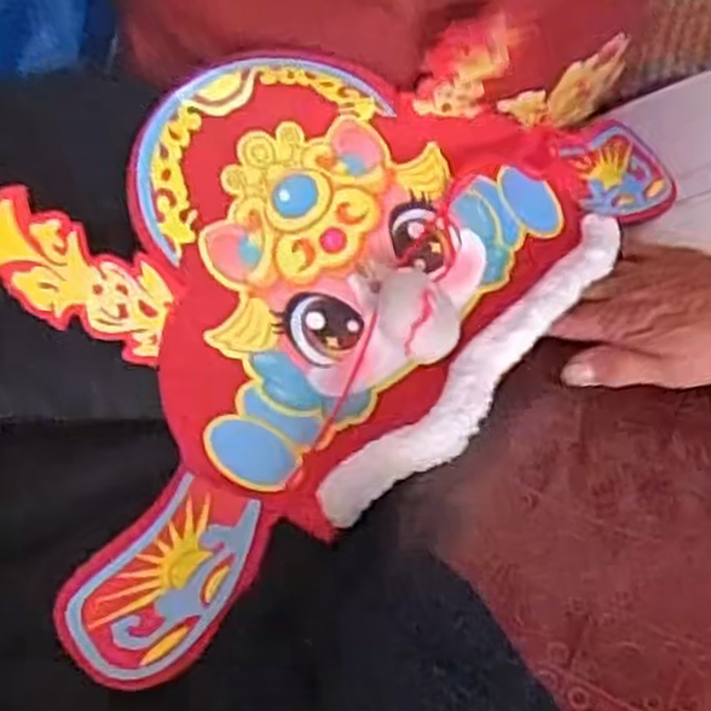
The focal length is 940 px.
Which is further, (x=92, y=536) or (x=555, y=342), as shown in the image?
(x=555, y=342)

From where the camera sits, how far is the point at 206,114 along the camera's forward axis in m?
0.46

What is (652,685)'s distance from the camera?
1.257 ft

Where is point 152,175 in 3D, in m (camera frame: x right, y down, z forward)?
(-0.097, -0.086, 0.452)

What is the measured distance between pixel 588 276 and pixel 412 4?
0.16 meters

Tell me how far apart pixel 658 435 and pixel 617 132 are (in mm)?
209

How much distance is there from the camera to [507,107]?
506mm

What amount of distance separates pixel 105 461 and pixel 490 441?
0.19m

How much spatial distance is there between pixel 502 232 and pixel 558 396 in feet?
0.31

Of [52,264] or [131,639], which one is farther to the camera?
[52,264]

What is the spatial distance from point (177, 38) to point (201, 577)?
0.28 metres

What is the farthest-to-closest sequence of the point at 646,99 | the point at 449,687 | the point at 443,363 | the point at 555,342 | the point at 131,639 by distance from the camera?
the point at 646,99
the point at 555,342
the point at 443,363
the point at 131,639
the point at 449,687

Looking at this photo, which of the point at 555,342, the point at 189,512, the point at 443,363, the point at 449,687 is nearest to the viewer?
the point at 449,687

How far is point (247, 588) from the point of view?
0.38m

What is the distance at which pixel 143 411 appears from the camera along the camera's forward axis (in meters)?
0.44

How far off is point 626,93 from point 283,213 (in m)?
0.33

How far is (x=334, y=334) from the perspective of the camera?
18.29 inches

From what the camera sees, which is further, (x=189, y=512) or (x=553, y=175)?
(x=553, y=175)

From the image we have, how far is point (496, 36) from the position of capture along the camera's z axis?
42.8 cm

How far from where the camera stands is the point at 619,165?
0.58 metres

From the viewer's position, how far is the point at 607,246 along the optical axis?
1.686ft

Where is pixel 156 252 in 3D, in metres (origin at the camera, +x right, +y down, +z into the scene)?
(-0.095, -0.049, 0.450)

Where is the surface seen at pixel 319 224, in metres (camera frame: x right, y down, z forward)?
(-0.018, -0.067, 0.481)
